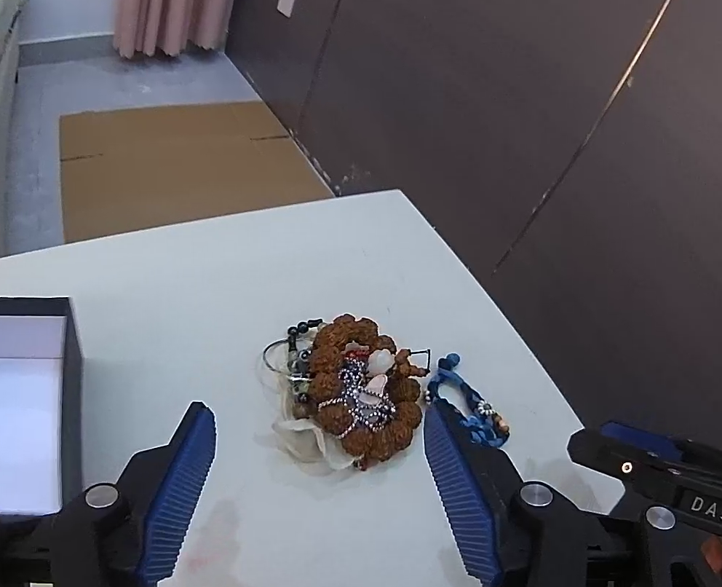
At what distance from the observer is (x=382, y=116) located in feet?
3.224

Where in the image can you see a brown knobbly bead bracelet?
(361, 391)

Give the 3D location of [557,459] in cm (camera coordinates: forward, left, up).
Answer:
(31.2, -15.7, -12.8)

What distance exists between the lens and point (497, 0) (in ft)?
2.184

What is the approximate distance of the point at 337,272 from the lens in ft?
1.190

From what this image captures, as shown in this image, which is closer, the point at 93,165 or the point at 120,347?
the point at 120,347

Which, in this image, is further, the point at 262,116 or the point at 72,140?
the point at 262,116

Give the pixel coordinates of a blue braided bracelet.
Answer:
[465, 403]

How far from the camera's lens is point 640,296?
59.9 cm

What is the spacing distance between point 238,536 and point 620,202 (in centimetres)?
66.5

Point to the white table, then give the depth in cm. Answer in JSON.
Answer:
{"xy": [317, 558], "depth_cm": 21.6}

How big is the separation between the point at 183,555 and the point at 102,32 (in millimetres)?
1791

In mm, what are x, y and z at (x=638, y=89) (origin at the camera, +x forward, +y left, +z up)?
(524, -421, 299)

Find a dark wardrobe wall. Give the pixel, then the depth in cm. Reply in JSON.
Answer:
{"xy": [607, 48], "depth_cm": 54.2}

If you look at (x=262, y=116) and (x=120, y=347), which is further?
(x=262, y=116)

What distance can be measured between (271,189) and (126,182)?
37.6 cm

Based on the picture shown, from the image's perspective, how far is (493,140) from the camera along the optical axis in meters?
0.767

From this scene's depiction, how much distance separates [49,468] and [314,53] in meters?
1.218

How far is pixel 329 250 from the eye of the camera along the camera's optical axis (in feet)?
1.231

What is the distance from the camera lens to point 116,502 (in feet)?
0.201

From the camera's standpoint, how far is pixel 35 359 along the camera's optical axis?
0.220 metres
